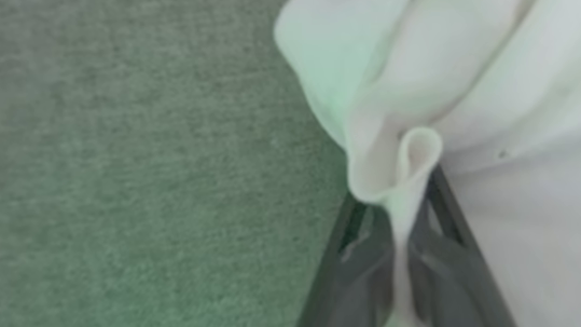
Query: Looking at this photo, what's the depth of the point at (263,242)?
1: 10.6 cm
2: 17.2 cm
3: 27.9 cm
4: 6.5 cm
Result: 1: 10.6 cm
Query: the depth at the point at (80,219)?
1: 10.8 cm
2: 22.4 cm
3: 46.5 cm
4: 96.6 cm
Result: 1: 10.8 cm
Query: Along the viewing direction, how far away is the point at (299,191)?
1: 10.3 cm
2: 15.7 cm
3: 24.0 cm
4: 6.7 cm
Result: 1: 10.3 cm
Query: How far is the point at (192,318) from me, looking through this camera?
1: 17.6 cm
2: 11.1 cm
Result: 2: 11.1 cm
